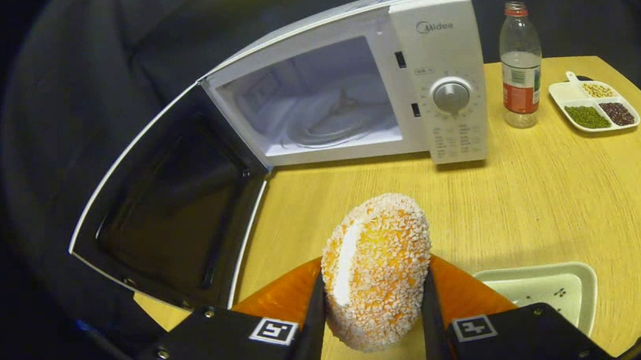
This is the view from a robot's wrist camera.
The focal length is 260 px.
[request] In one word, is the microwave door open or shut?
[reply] Open
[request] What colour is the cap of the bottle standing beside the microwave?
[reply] The bottle's cap is red.
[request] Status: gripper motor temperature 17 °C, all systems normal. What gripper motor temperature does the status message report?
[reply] 17 °C
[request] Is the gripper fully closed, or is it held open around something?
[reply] Held open around an object
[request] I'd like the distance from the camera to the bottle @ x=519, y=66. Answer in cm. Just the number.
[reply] 20.8
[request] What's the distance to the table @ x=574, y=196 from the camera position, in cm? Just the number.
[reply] 18.2
